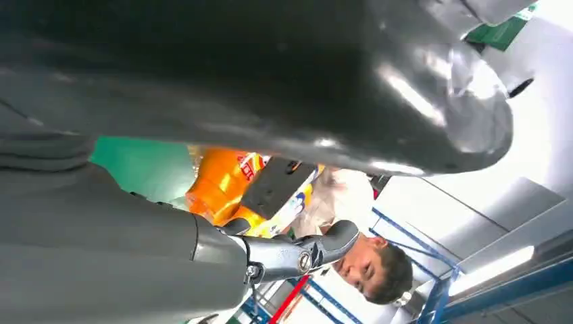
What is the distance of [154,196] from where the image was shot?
401mm

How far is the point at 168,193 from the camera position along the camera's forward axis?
0.42 meters
